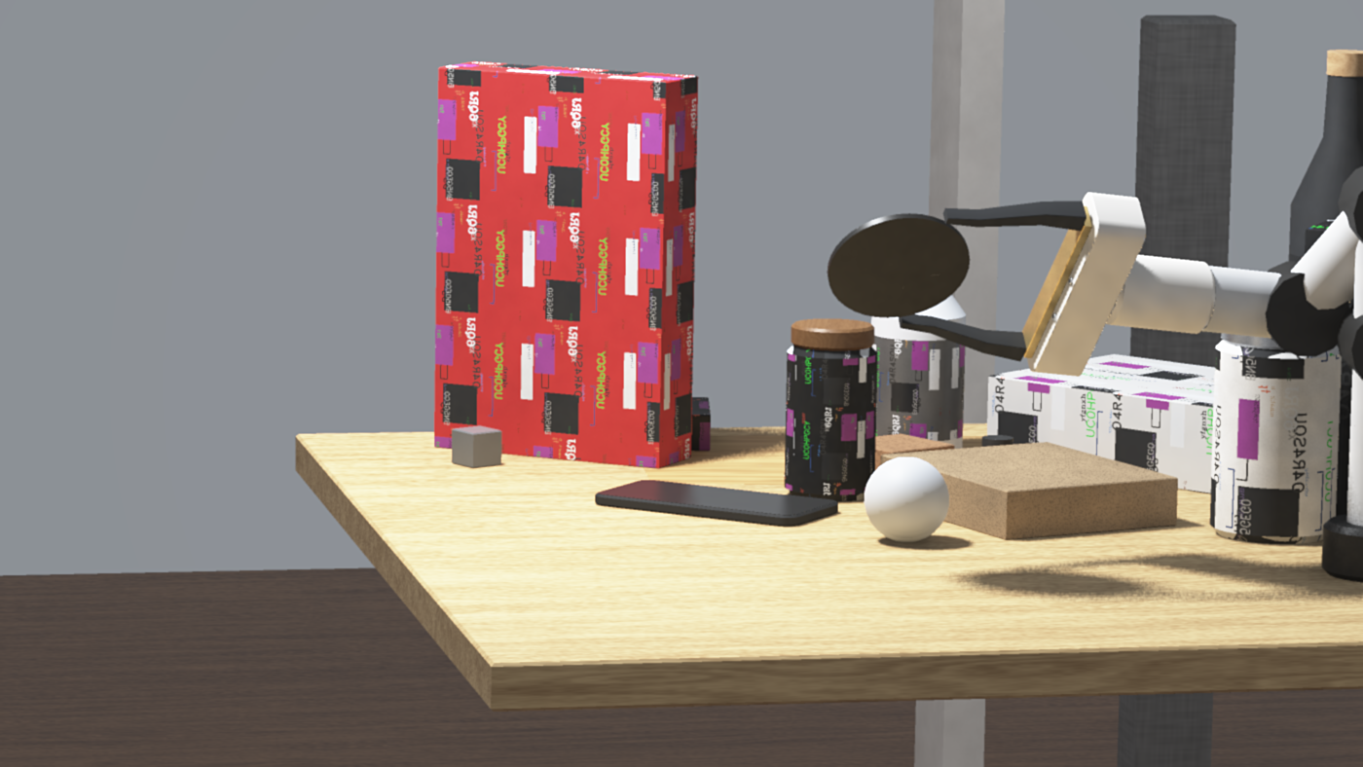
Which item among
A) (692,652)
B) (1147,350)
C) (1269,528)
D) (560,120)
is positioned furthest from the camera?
(1147,350)

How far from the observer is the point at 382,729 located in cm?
724.3

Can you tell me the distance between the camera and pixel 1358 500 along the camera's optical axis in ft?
11.480

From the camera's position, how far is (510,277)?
153.84 inches

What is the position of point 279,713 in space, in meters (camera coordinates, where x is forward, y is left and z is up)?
(7.329, 0.550, -0.453)

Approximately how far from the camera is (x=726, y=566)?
3507 millimetres

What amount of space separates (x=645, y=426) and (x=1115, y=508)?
0.393 metres

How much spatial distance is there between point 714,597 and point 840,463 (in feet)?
1.200

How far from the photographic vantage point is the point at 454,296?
3.929m

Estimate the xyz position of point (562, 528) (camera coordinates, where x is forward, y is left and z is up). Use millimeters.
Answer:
(3634, 81, -98)

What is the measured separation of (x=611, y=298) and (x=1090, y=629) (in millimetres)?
668

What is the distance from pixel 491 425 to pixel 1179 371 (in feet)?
1.681

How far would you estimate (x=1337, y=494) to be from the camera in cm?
369.9

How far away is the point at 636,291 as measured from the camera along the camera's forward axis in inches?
152.18

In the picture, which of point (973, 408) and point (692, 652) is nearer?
point (692, 652)

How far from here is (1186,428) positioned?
3.822 metres

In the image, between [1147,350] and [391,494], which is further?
[1147,350]
